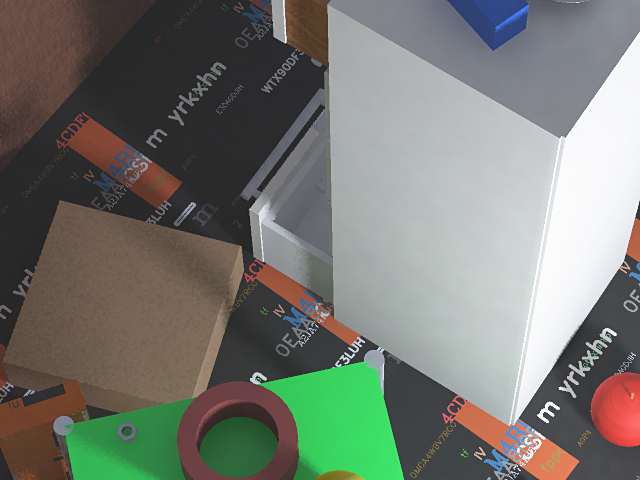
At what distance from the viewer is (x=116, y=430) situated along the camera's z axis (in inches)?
88.10

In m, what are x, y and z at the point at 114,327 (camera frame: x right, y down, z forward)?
(-0.212, 0.090, 2.462)

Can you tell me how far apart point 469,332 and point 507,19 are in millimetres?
531

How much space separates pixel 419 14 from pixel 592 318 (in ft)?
2.301

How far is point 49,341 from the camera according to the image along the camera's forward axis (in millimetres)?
2456

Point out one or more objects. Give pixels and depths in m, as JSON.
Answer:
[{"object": "box", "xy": [123, 310], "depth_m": 2.469}]

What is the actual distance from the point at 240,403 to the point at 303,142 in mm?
371

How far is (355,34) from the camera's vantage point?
193.6 centimetres

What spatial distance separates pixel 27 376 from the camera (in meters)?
2.468

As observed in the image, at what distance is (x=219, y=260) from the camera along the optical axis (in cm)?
249.1

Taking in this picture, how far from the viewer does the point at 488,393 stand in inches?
96.06

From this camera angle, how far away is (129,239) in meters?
2.502

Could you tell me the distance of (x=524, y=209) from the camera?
201.8 cm

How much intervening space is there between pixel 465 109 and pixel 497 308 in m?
0.356

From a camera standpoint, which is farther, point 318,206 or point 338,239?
point 318,206

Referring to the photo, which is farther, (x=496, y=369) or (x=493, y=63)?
(x=496, y=369)

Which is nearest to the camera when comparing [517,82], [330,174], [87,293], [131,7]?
[517,82]

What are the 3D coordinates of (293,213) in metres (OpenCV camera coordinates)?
(-0.028, -0.028, 2.525)
